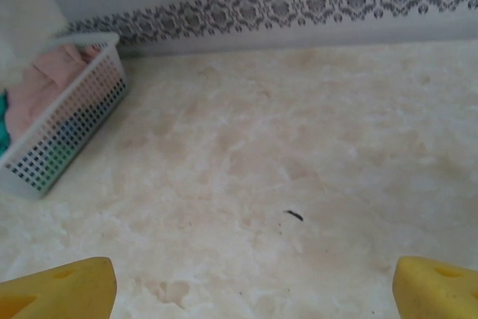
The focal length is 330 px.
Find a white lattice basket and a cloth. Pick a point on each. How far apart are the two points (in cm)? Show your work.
White lattice basket: at (33, 163), depth ≈ 49.7 cm
Cloth: at (0, 143), depth ≈ 52.2 cm
Offset across the image ≈ 7.7 cm
Depth offset = 52.2 − 49.7 = 2.5 cm
Straight-line distance = √(offset across the image² + depth offset²) = √(7.7² + 2.5²) = 8.1 cm
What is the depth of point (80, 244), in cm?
44.3
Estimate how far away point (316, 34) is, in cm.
53.6
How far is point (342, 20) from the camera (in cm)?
50.4
